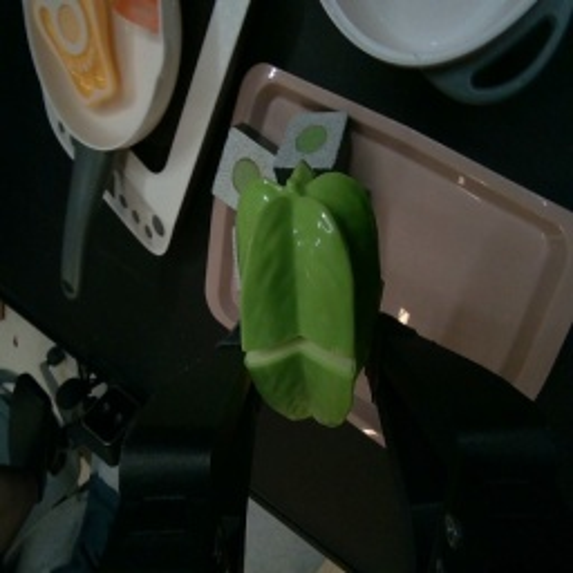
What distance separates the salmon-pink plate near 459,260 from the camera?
Somewhere near 20.9 centimetres.

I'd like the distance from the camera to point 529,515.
The camera is 6.7 centimetres from point 529,515.

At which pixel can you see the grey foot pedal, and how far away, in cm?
There isn't a grey foot pedal in this view.

